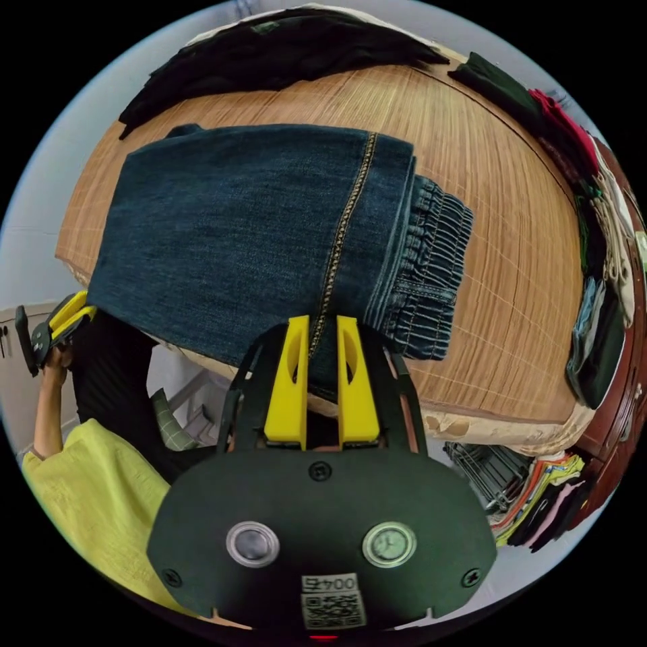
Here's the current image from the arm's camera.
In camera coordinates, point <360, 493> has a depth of 4 cm.
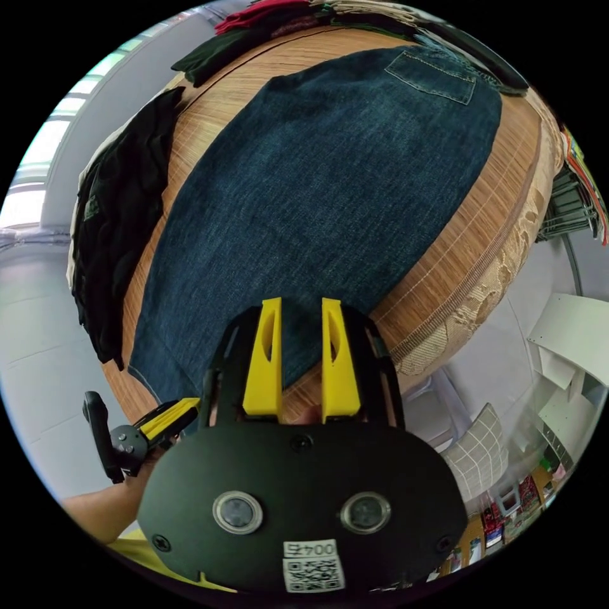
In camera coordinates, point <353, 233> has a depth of 15 cm.
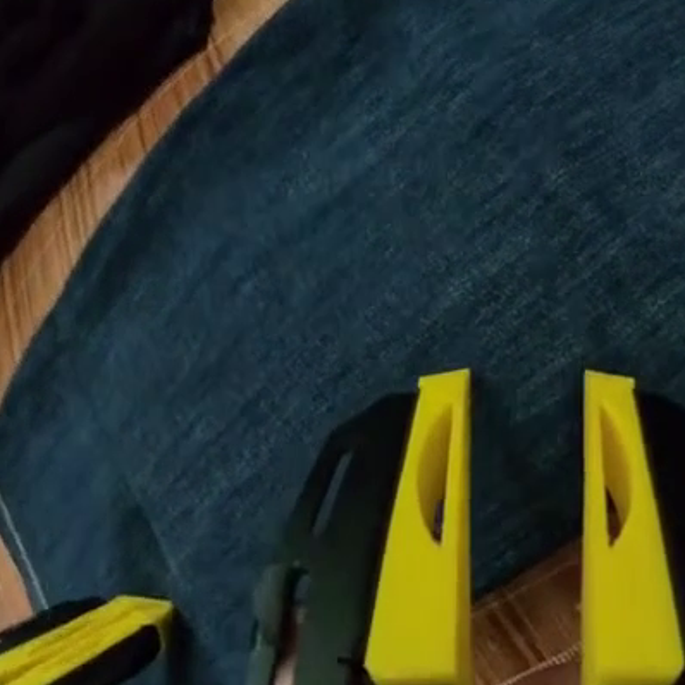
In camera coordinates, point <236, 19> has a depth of 30 cm.
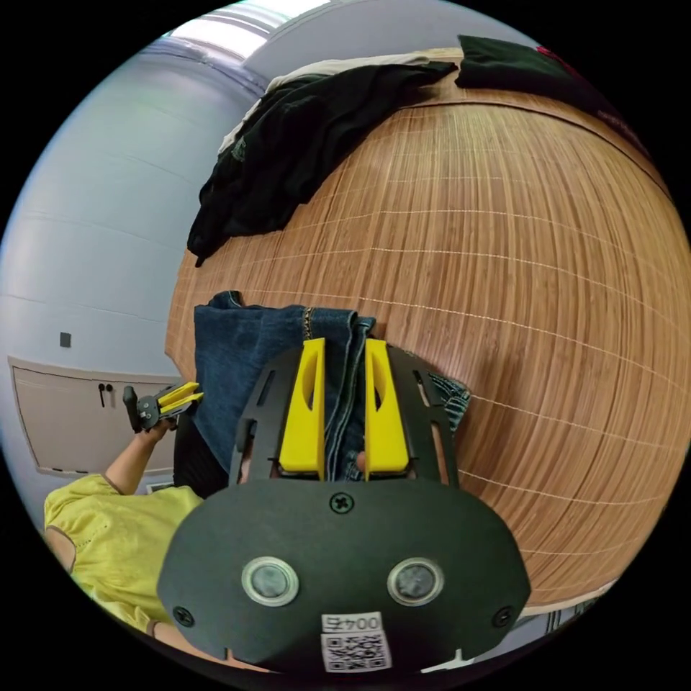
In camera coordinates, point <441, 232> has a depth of 17 cm.
